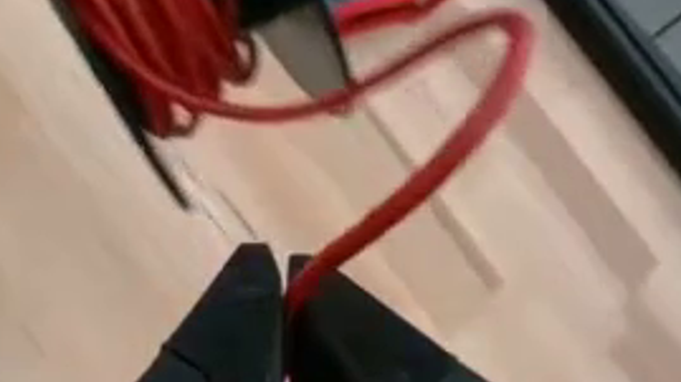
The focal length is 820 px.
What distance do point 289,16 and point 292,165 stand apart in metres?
0.204

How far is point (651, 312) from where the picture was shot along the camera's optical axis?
0.410 meters

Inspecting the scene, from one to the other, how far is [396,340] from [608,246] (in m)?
0.350

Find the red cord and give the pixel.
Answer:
(426, 183)

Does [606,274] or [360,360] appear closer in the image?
[360,360]

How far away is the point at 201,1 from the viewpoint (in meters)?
0.124

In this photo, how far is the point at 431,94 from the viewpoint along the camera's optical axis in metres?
0.385

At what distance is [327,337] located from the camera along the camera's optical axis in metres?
0.083

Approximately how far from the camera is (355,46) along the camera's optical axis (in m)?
0.371

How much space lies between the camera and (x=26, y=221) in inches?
10.63

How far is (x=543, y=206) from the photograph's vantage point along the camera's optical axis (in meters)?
0.398

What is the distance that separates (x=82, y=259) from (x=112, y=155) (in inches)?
1.62

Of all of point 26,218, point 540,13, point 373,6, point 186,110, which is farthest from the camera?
point 540,13

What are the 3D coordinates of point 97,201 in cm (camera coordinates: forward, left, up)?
(28.6, 8.7, -0.4)

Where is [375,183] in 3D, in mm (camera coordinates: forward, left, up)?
(352, -14, 4)

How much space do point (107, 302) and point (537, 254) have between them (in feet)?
0.651

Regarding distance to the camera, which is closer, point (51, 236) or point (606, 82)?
point (51, 236)

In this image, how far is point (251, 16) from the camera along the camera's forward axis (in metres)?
0.130
